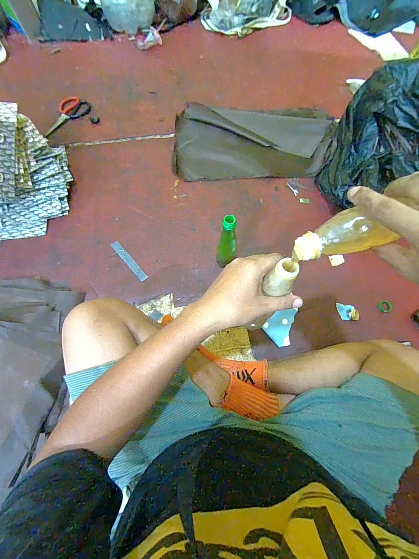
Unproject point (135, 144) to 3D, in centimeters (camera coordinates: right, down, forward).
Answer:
(-28.7, -52.4, 92.2)

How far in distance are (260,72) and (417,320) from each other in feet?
4.248

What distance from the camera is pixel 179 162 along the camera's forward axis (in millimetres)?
869

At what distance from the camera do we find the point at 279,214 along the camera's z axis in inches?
31.40

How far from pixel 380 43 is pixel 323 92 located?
66.0cm

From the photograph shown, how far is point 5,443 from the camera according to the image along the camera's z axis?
520 millimetres

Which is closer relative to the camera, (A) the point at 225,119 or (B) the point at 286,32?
(A) the point at 225,119

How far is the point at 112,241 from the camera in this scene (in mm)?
752

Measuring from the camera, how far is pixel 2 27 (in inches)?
49.18

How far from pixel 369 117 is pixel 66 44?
5.207ft

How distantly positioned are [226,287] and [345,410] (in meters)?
0.336

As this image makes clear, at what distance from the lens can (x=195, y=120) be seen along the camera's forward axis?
0.946m

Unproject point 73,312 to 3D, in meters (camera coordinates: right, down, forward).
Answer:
(-0.242, 0.059, 0.422)

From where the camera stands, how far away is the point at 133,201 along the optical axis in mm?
802

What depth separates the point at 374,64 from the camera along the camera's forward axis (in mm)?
1211

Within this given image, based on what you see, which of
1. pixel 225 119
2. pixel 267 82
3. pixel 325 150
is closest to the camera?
pixel 325 150

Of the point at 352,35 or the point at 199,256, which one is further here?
the point at 352,35

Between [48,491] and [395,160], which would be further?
[395,160]

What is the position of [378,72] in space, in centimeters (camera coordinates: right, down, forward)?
(54.7, -66.8, 76.6)

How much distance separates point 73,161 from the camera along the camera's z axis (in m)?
0.860

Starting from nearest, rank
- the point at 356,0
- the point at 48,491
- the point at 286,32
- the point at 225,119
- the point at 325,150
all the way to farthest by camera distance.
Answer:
1. the point at 48,491
2. the point at 325,150
3. the point at 225,119
4. the point at 286,32
5. the point at 356,0

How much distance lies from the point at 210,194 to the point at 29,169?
1.832 feet

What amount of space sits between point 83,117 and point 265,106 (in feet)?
2.520
